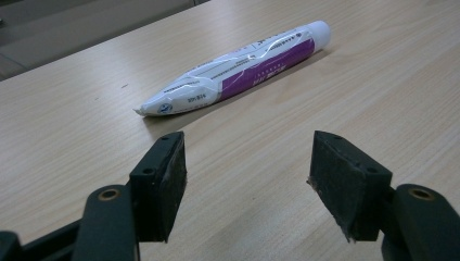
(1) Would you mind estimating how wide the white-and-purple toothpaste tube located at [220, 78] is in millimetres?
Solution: 36 mm
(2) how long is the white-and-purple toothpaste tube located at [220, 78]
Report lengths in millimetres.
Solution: 189 mm
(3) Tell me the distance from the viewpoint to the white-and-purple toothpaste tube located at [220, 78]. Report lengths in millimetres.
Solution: 200 mm
